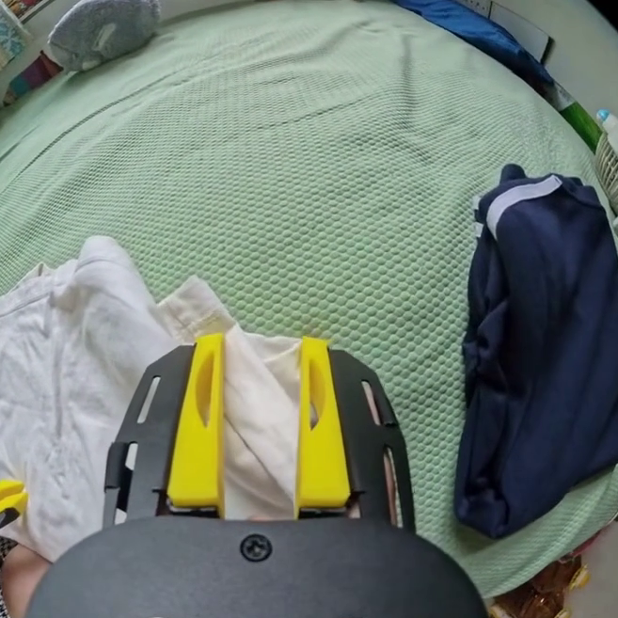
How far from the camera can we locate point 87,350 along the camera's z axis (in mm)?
197

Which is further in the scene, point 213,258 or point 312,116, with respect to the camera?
point 312,116

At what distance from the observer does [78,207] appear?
26.7cm

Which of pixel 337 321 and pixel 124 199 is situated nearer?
pixel 337 321

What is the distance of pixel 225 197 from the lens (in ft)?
0.788

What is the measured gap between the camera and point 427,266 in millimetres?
219

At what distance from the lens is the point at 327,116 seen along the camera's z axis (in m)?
0.282

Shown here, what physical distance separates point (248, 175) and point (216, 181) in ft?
0.112

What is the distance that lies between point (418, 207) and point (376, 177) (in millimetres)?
50

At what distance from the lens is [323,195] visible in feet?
0.777

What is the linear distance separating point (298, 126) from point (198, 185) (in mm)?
136

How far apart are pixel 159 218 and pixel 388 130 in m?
0.276

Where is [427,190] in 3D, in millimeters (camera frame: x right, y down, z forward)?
(124, -123, 249)

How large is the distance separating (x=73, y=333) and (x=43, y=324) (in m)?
0.074

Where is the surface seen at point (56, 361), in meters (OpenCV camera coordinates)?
(-0.277, 0.049, 0.199)

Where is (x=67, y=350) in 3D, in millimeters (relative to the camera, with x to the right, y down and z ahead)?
(-256, 36, 201)

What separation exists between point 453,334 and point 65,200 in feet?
1.717

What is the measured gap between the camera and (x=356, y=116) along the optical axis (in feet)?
0.921

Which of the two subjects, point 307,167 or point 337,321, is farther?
point 307,167

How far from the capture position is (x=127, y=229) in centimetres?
23.9

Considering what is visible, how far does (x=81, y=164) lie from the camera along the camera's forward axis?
0.955ft
